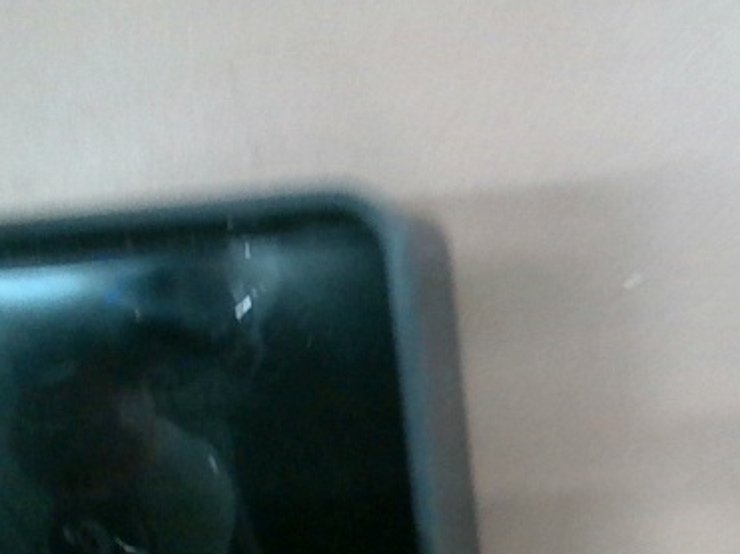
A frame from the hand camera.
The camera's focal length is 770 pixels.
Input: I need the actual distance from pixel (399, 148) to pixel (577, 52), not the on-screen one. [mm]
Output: ~62 millimetres
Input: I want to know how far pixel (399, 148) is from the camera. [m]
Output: The camera is 0.251 metres from pixel (399, 148).
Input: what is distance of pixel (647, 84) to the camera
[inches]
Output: Depth: 9.0 inches.
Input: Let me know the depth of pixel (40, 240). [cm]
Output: It's 27.3 centimetres away.
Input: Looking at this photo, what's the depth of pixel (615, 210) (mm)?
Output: Maybe 235 millimetres.
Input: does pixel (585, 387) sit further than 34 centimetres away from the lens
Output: Nope
